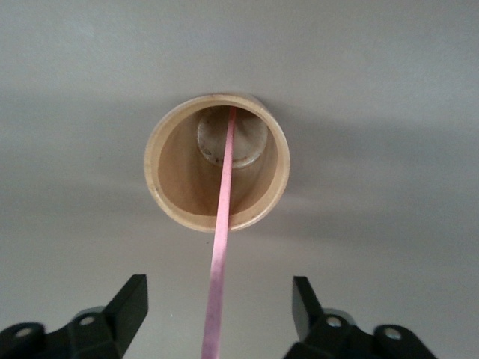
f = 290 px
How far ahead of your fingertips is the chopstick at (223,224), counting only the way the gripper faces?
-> 9 mm
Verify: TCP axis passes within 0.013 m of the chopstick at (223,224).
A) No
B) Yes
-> A
